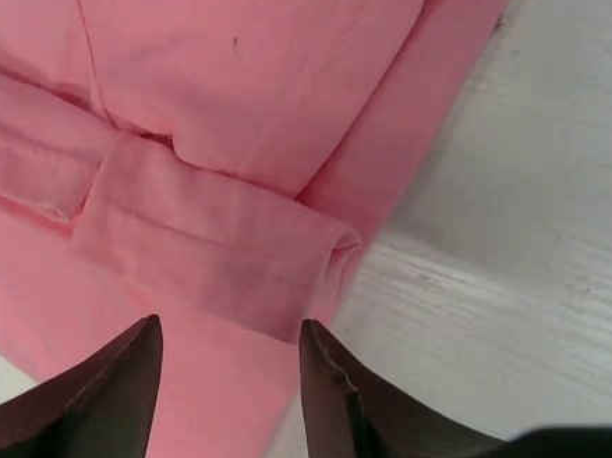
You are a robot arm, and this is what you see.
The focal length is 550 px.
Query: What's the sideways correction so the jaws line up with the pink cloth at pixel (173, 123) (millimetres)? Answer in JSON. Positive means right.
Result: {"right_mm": -22}
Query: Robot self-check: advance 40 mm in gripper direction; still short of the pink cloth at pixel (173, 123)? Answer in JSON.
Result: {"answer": true}
